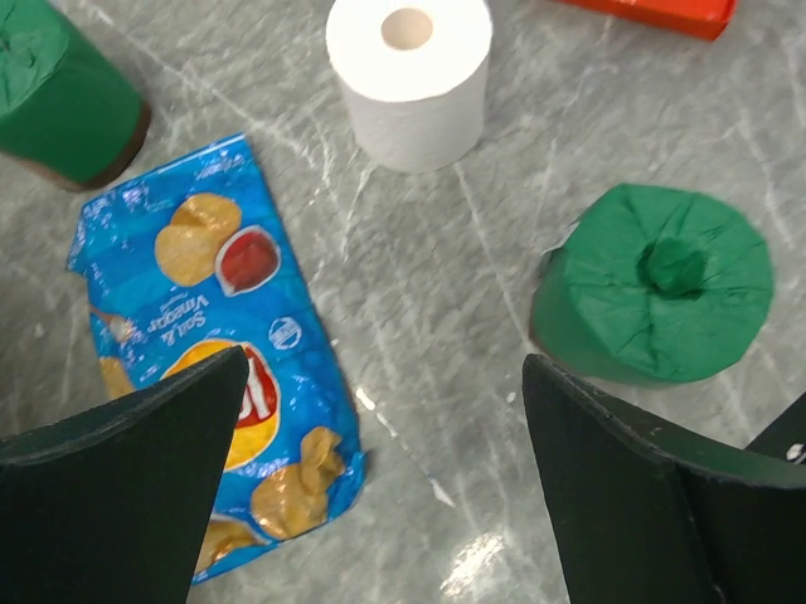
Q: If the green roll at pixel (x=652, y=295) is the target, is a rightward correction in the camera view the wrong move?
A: No
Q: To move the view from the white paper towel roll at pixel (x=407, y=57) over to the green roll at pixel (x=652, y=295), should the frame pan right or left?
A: Right
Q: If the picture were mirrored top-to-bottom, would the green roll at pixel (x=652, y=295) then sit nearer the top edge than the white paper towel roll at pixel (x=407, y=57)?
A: Yes
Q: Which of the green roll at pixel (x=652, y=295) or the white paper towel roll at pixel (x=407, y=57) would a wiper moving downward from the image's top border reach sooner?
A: The white paper towel roll
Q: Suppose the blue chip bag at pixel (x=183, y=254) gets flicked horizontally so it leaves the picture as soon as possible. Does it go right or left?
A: Left
